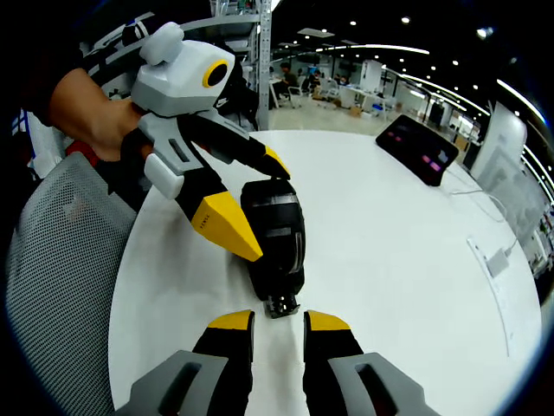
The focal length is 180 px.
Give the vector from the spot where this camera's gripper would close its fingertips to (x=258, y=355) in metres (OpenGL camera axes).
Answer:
(-0.022, -0.054, 0.000)

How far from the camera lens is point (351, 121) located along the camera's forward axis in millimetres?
2923

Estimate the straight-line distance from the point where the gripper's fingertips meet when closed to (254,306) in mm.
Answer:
48

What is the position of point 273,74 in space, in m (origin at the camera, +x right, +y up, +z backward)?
(-0.152, 4.062, -3.885)

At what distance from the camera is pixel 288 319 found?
15.2cm

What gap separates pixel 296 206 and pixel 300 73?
5.711 metres

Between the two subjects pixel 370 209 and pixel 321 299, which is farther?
pixel 370 209

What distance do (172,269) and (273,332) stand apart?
130mm

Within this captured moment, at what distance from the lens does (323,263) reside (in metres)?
0.194

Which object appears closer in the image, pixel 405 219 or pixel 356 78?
pixel 405 219

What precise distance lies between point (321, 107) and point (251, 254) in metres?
4.414

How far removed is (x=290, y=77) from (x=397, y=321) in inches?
203.36

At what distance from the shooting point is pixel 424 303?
0.147 m

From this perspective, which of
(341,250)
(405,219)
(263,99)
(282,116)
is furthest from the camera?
(282,116)

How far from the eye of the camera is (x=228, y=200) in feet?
0.375

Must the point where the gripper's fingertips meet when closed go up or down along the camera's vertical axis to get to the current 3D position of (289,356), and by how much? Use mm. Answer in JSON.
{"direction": "down", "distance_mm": 55}

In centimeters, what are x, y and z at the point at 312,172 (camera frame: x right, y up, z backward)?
(5.9, 8.7, -32.1)

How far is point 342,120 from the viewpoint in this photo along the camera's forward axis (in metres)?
2.915

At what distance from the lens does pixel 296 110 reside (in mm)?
3227

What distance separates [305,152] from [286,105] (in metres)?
3.923

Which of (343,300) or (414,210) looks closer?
(343,300)

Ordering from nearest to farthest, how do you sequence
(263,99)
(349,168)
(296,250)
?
(296,250) → (349,168) → (263,99)

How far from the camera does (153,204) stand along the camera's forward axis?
25.6 centimetres

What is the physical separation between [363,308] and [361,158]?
0.342 meters

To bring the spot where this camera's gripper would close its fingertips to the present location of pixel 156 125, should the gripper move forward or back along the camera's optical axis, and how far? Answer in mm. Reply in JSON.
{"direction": "back", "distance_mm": 35}

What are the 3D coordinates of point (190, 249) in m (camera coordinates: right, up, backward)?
(-0.107, -0.034, -0.202)

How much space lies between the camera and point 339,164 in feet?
1.153
